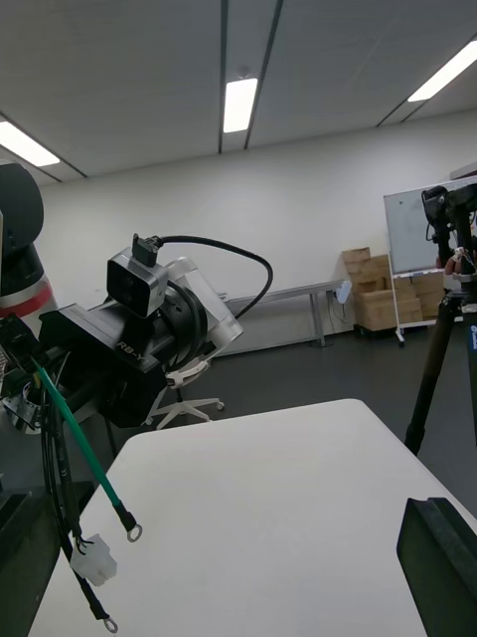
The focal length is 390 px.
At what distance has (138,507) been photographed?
0.825m

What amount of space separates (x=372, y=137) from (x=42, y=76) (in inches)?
162.34

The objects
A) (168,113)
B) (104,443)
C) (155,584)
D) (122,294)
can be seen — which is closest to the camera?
(122,294)

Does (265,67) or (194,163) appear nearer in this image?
(265,67)

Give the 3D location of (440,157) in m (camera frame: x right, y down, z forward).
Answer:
(2.840, -2.211, 5.289)

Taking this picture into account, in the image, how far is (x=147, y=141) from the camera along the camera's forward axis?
4.650 meters

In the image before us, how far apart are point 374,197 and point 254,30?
10.001 ft

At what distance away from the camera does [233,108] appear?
4125 millimetres

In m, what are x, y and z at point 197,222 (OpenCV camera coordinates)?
(-0.494, -1.341, 5.403)

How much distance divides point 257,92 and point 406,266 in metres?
2.598

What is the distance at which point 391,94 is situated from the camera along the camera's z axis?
14.444 feet

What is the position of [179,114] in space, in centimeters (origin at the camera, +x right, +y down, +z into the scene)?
(-56.3, -214.8, 407.7)

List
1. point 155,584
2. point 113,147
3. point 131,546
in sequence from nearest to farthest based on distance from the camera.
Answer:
point 155,584 < point 131,546 < point 113,147

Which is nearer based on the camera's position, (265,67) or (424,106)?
(265,67)

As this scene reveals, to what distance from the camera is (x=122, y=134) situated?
4.337 metres

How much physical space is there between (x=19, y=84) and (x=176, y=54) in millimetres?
1298

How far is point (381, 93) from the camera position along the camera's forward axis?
433.0 cm

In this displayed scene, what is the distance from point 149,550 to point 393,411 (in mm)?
2618

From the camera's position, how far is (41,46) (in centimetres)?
272.6

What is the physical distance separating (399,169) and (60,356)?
593.9cm

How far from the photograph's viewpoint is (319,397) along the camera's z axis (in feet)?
11.174

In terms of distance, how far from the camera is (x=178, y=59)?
3.116 metres

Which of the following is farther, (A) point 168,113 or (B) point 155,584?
(A) point 168,113
